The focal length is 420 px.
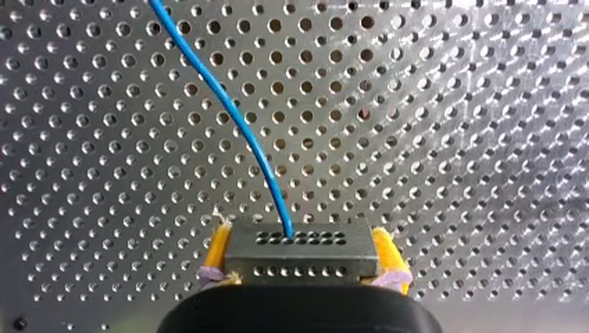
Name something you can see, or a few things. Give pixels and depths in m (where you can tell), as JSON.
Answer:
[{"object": "grey connector", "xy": [302, 240], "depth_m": 0.119}, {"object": "cable", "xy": [234, 113]}]

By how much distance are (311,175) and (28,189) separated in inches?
8.54

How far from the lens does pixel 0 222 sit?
331mm

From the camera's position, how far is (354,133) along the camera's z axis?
0.300 metres

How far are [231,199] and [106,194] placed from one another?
0.312 ft

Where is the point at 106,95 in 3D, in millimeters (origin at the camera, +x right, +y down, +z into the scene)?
(-134, -59, 297)

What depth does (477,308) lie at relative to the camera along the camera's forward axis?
1.149ft

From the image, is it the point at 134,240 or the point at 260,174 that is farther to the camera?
the point at 134,240

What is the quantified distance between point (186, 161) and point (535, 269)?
28.7cm

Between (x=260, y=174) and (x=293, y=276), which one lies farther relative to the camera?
(x=260, y=174)

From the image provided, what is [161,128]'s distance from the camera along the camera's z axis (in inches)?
11.86

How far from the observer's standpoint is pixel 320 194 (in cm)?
31.7

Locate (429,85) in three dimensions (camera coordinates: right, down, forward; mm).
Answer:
(92, -64, 288)

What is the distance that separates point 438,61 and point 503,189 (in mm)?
109

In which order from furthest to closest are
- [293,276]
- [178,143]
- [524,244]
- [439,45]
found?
[524,244]
[178,143]
[439,45]
[293,276]

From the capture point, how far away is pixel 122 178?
316 millimetres

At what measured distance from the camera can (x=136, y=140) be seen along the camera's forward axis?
0.305 meters

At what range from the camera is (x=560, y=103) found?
290 millimetres
